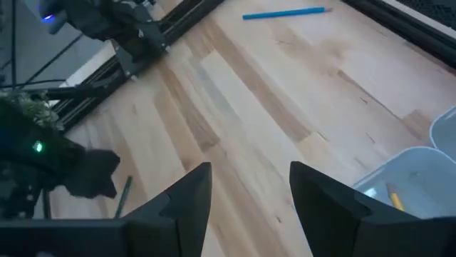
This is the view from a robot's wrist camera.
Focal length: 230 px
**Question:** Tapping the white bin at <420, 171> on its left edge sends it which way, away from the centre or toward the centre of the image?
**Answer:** away from the centre

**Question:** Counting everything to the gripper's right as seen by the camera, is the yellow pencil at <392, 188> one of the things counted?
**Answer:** yes

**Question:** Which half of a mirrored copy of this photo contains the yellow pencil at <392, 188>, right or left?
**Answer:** left

